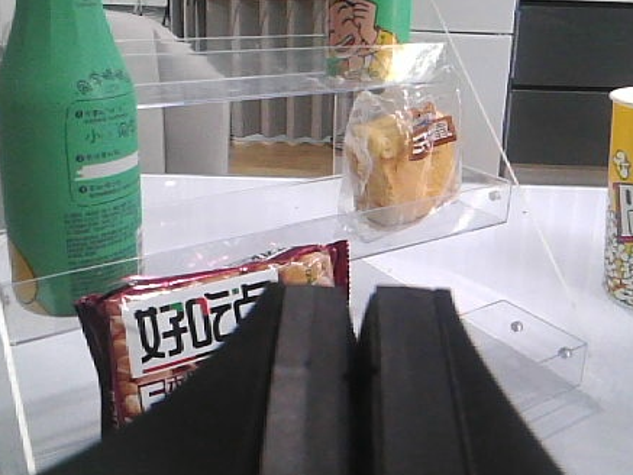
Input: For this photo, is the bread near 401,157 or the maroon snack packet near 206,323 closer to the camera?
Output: maroon snack packet
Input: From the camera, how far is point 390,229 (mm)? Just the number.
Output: 460
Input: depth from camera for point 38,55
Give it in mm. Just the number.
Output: 330
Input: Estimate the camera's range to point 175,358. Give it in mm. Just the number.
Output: 344
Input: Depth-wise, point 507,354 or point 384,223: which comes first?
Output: point 384,223
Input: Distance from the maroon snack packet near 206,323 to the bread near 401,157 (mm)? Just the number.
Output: 180
